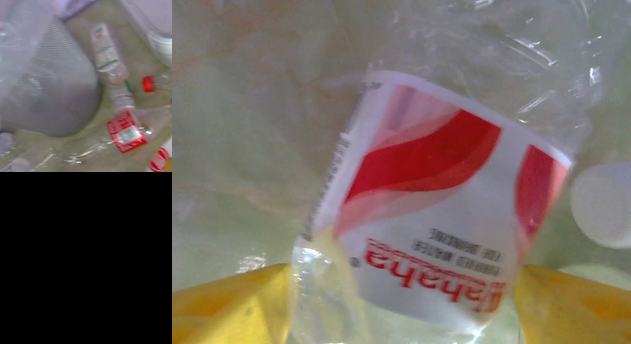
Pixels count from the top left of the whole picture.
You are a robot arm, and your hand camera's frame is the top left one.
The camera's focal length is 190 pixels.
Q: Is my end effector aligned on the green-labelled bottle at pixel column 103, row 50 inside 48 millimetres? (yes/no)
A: No
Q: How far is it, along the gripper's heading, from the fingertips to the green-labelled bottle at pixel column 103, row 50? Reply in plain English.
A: 323 millimetres.
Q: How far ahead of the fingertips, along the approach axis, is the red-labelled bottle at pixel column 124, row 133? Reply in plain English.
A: 182 millimetres along the approach axis.
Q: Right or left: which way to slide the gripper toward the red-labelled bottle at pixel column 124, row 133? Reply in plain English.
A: Right, as far as I can tell.
